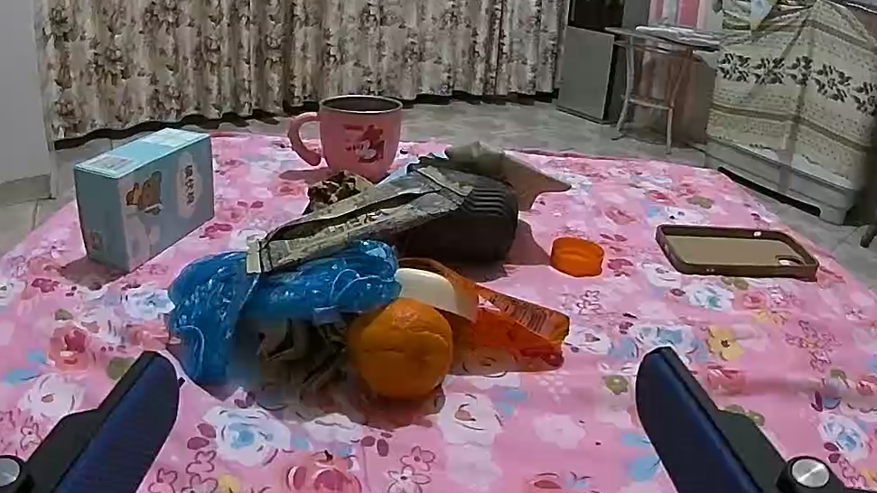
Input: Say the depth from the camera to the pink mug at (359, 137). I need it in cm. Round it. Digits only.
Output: 50
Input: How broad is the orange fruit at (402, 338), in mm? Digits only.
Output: 48
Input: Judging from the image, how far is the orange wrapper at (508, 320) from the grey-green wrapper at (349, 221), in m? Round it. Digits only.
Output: 0.10
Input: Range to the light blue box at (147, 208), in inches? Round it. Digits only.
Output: 14
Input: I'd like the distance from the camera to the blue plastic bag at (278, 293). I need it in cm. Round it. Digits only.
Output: 25
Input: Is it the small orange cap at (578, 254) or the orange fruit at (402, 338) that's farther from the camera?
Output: small orange cap
